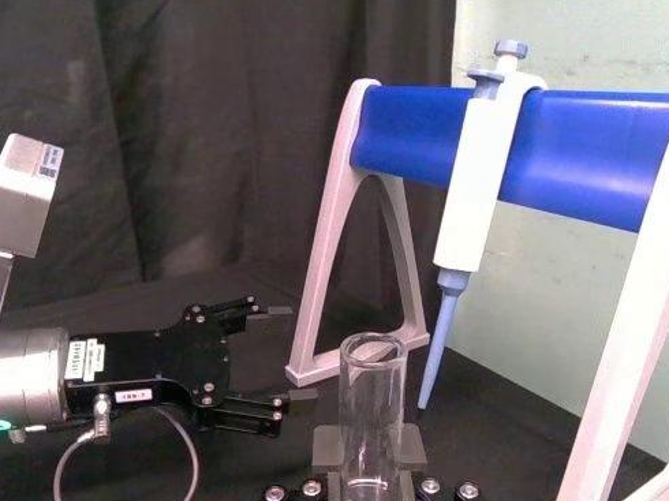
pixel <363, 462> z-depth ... 6 inches.
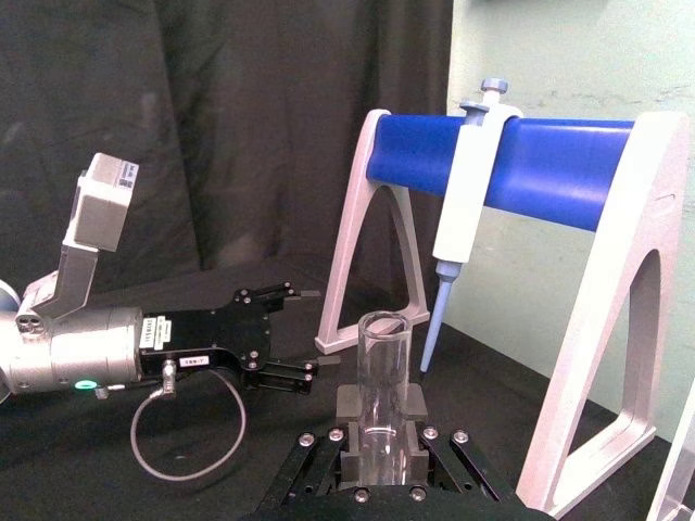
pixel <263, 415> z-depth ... 16 inches.
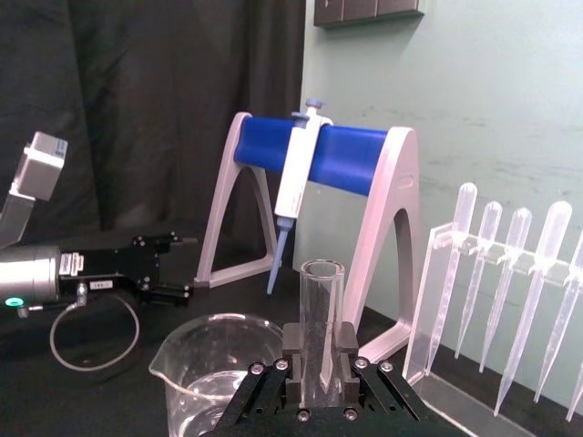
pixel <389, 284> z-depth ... 35 inches.
